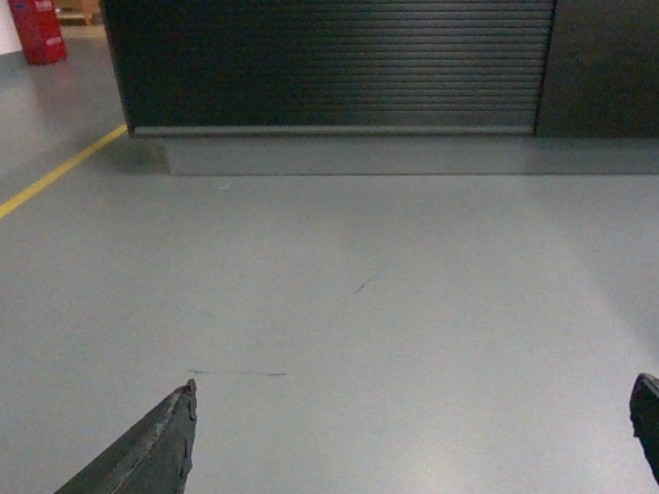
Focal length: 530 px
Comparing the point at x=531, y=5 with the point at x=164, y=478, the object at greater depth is the point at x=531, y=5.
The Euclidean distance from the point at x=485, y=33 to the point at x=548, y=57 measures 20 centimeters.
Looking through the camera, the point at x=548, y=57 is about 154 centimeters away.
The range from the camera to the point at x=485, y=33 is 160 centimeters.
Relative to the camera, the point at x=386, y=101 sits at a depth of 171 centimeters.
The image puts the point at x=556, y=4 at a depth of 149 centimeters.
